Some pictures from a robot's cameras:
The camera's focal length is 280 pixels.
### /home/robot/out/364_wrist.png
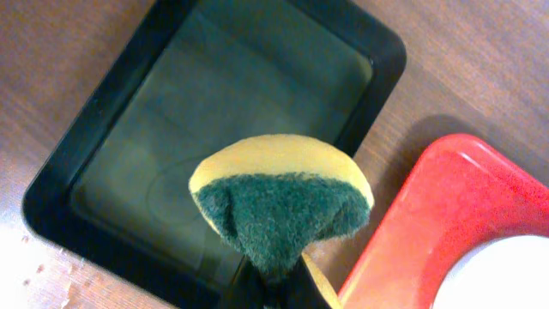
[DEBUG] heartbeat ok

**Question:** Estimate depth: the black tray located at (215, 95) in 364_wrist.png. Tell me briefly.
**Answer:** 247 millimeters.

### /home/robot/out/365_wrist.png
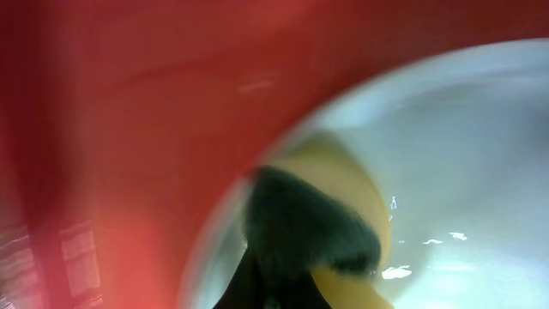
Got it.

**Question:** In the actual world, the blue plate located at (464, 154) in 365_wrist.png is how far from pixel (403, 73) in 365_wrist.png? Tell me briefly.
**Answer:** About 36 millimeters, straight-line.

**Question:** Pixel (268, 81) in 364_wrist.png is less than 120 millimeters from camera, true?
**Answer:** no

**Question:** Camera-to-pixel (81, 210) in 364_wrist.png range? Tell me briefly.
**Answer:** Estimated at 230 millimeters.

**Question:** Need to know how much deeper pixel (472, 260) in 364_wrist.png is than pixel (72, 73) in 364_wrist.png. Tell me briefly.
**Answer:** by 44 millimeters

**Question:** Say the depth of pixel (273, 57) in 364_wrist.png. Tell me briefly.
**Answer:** About 255 millimeters.

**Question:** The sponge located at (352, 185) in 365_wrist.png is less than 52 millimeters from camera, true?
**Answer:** no

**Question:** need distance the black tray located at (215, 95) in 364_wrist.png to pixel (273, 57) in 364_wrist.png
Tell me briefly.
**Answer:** ~64 millimeters

